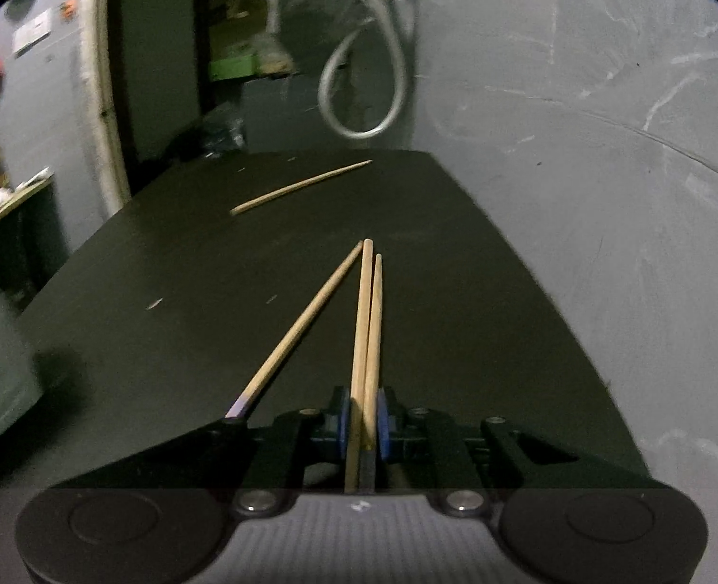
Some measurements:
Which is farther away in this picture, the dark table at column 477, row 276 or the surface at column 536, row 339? The dark table at column 477, row 276
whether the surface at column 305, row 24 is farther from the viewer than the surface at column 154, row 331 Yes
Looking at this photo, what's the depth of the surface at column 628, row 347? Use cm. 16.3 centimeters
